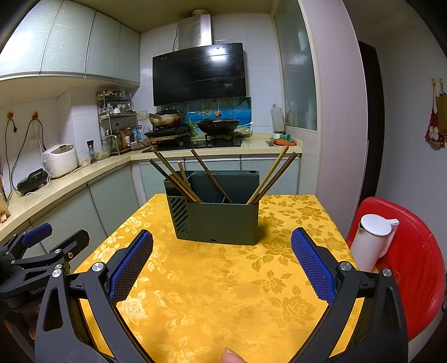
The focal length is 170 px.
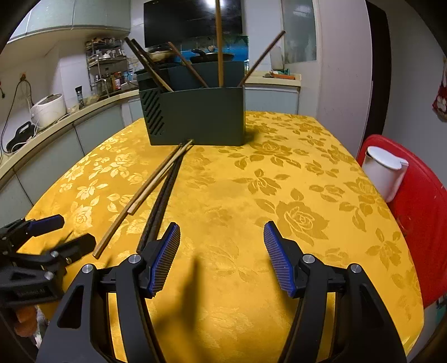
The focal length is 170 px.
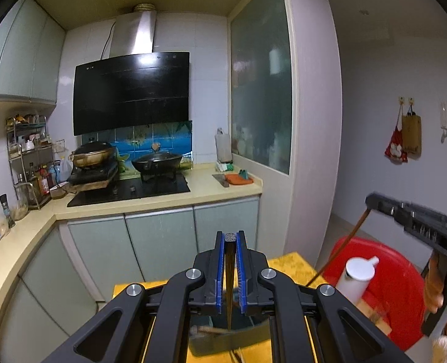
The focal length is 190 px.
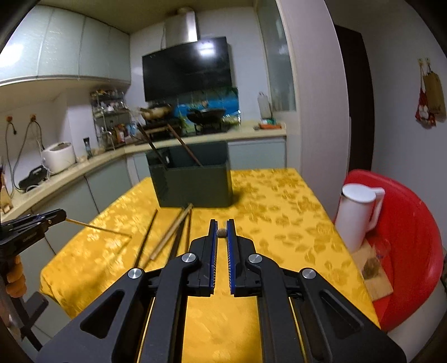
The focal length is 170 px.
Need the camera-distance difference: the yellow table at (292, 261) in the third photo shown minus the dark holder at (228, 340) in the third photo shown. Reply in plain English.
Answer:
Roughly 33.0 centimeters.
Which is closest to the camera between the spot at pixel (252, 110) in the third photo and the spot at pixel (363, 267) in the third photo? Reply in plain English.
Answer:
It's the spot at pixel (363, 267) in the third photo.
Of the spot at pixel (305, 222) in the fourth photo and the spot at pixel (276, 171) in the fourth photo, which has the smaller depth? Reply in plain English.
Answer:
The spot at pixel (305, 222) in the fourth photo sits closer.
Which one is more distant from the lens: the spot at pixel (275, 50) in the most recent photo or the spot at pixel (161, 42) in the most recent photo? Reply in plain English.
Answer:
That's the spot at pixel (161, 42) in the most recent photo.
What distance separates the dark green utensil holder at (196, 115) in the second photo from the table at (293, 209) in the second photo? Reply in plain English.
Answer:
approx 23.2 centimeters
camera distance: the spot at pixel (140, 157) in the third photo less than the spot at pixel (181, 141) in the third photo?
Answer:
yes
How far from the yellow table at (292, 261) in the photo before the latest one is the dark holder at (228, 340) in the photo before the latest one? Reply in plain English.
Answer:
The distance is about 40.8 centimeters.
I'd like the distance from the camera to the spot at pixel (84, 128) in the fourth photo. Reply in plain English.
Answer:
The camera is 108.2 centimeters from the spot at pixel (84, 128) in the fourth photo.
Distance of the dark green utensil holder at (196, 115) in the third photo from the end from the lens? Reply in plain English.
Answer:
Roughly 29.7 centimeters from the viewpoint.
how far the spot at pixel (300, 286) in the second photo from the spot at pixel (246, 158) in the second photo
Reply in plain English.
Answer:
Just about 23.8 centimeters.
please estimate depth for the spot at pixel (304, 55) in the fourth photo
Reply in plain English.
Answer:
The spot at pixel (304, 55) in the fourth photo sits about 59.8 centimeters away.
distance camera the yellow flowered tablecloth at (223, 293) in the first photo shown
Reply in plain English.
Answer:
Roughly 26.4 centimeters.
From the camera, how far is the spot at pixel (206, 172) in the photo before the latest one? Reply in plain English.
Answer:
It's 134.8 centimeters away.
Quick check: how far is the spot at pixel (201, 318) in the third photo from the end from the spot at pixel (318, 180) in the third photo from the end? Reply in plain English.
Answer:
I get 22.6 centimeters.
